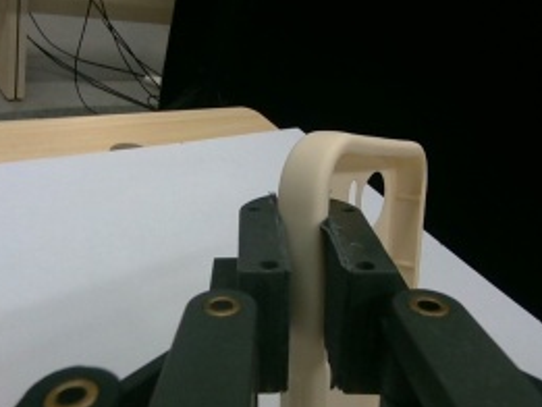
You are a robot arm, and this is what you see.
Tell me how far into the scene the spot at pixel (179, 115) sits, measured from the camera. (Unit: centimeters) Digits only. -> 59.6
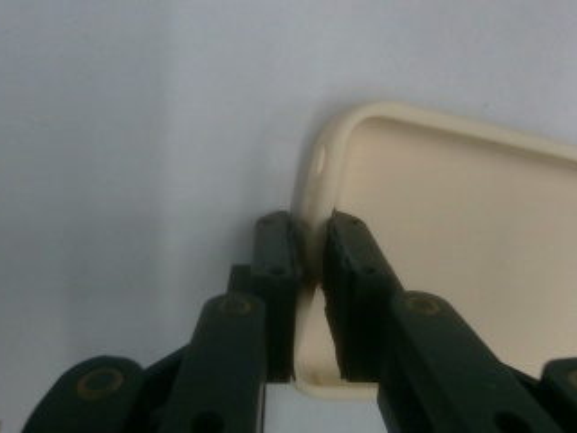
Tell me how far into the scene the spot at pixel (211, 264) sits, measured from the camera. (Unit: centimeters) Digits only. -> 11.1
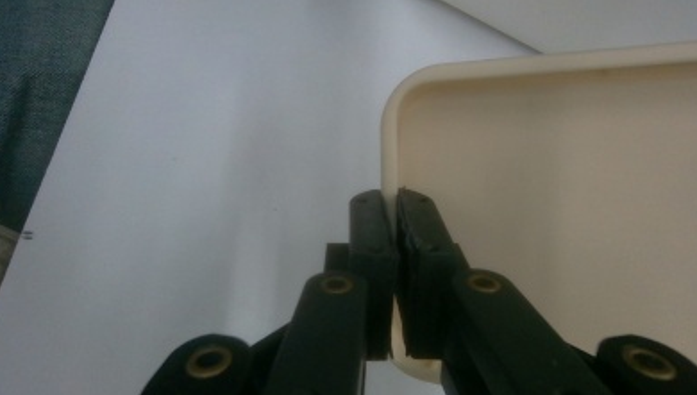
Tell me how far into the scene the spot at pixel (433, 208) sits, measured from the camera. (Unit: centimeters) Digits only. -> 9.5
